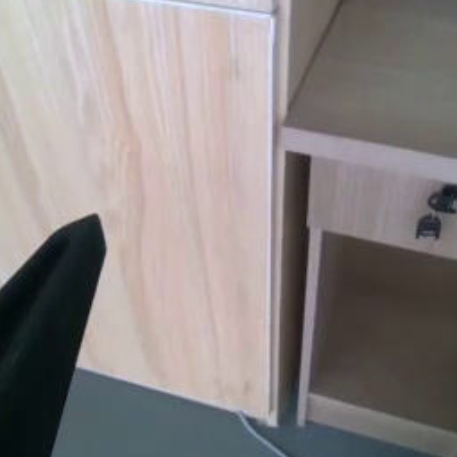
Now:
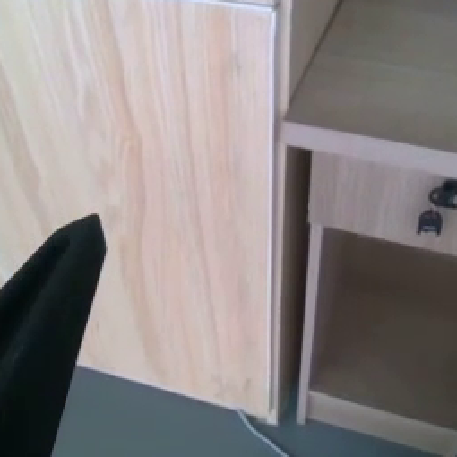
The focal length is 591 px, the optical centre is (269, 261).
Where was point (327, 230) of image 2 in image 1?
[326, 234]
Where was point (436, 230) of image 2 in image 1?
[435, 234]
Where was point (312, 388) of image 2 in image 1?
[312, 390]
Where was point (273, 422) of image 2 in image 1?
[273, 424]
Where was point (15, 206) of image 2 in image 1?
[14, 211]
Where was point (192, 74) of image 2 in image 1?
[191, 80]
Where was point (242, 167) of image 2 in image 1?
[241, 172]
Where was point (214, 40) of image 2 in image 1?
[212, 46]
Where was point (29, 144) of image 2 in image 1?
[28, 149]
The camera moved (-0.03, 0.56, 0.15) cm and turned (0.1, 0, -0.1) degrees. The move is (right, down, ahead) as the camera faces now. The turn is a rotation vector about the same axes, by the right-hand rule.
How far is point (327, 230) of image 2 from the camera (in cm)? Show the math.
In image 1: (326, 234)
Lens distortion: small
Corrected for the turn = (326, 234) rotated by (-0.1, 0, 0.1) degrees = (326, 235)
Parallax in y = 235 - 230 = 5 px, too small to triangulate
Estimated depth ≈ 71.4 cm
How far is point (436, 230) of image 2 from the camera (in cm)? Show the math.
In image 1: (435, 234)
Lens distortion: small
Corrected for the turn = (435, 234) rotated by (-0.1, 0, 0.1) degrees = (435, 235)
Parallax in y = 235 - 230 = 5 px, too small to triangulate
Estimated depth ≈ 60.5 cm
